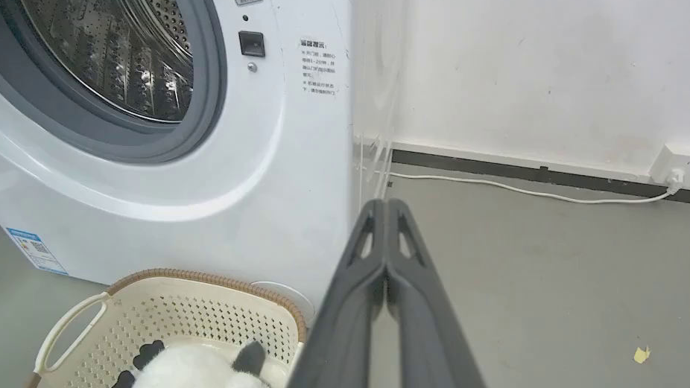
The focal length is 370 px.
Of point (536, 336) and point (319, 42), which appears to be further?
point (536, 336)

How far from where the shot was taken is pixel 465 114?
850 mm

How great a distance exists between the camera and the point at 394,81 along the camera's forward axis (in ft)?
2.285

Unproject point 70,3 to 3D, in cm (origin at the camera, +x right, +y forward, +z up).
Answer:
(-38.9, 52.8, 27.1)

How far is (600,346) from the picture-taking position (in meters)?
0.592

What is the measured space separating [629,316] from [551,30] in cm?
58.2

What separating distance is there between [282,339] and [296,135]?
1.096 ft

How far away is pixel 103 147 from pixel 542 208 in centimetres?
87.5

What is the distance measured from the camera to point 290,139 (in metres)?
0.368

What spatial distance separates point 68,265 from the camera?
662mm

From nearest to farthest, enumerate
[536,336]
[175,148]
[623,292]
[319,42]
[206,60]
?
[319,42] < [206,60] < [175,148] < [536,336] < [623,292]

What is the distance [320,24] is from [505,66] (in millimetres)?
618

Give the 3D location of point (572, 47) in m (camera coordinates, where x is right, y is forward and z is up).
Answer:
(0.474, 0.708, 0.308)

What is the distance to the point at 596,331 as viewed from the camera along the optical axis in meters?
0.614

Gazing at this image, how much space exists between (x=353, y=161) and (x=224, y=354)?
0.415 m

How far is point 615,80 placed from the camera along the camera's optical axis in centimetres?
72.5

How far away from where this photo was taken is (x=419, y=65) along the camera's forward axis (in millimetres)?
806

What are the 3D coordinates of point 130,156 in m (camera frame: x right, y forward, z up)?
(-0.266, 0.471, 0.047)

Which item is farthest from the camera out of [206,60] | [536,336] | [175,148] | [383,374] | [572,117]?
[572,117]

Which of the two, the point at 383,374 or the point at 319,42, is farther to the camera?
the point at 383,374

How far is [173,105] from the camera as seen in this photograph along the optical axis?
23.01 inches

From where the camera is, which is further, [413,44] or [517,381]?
[413,44]

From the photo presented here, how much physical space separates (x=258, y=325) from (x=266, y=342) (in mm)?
36
